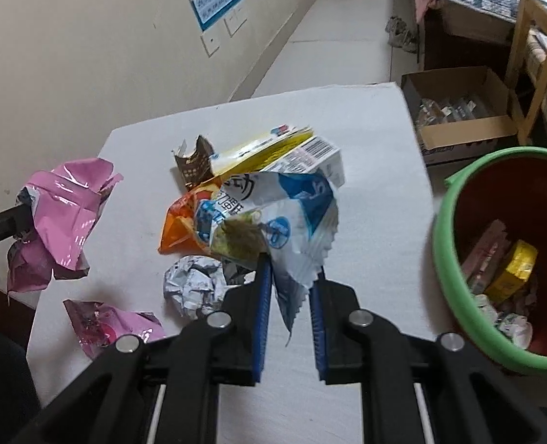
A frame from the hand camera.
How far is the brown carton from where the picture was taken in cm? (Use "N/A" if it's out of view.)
38.7 cm
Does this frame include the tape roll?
No
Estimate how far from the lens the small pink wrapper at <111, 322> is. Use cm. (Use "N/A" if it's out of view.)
27.2 cm
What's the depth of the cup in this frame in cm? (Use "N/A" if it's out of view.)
N/A
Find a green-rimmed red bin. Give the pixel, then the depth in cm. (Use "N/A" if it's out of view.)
<442, 232>, 23.4 cm
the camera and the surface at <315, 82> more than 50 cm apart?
Yes
